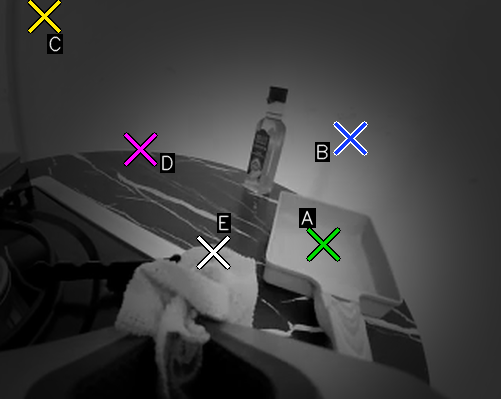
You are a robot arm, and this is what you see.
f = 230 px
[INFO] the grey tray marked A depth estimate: 375 mm.
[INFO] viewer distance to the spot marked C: 440 mm.
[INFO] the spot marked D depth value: 801 mm.
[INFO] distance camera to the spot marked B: 648 mm.
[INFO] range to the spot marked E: 98 mm.
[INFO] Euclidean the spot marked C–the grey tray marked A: 979 mm.
